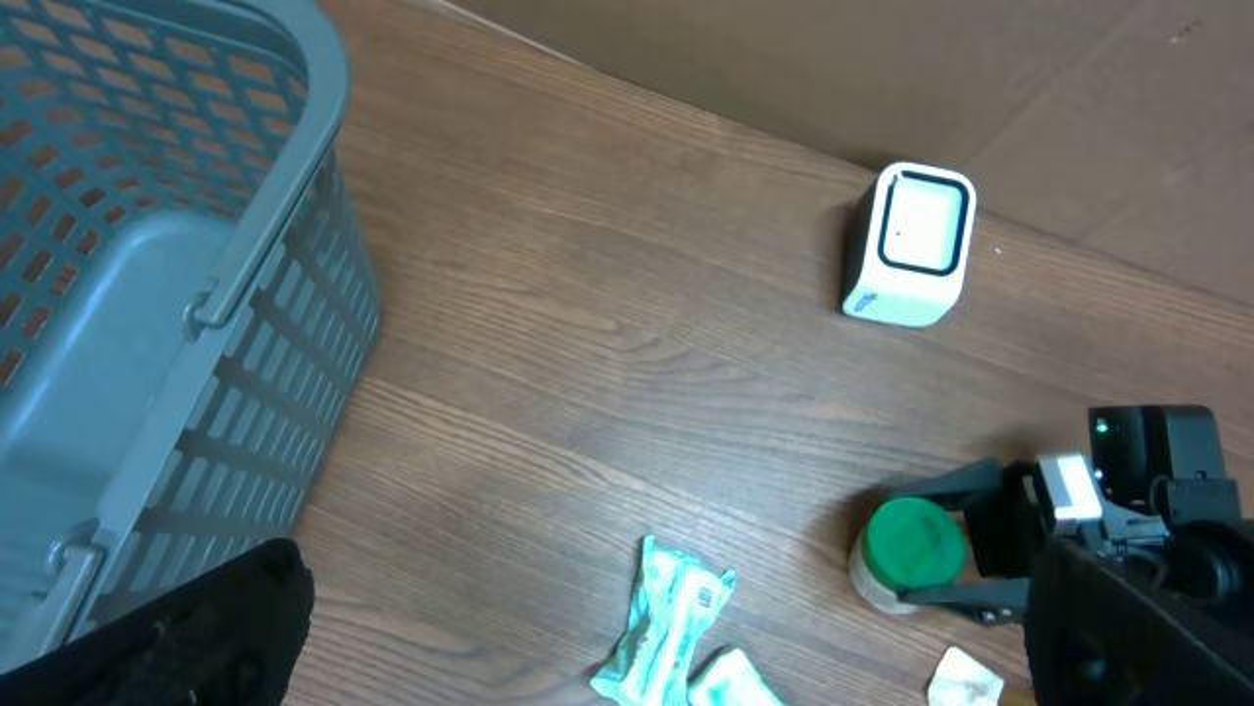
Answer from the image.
If the green lid tows the pale green packet located at (680, 597) behind it, which way is the pair heading in the image, left or right? right
A pointer held at the green lid should indicate the pale green packet located at (680, 597). Which way in the image does it aim horizontally, left or right? left
